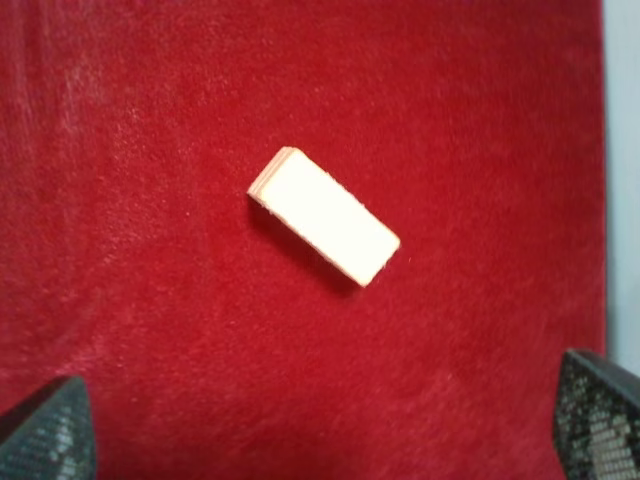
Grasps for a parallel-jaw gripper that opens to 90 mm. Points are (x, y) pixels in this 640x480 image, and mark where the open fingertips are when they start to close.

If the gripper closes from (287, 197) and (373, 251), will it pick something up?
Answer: No

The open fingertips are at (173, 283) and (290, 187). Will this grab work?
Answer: No

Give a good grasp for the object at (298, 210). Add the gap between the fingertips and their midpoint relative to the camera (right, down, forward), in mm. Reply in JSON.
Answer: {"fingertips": [[283, 253], [351, 172]], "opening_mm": 49, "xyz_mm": [0, -14, 281]}

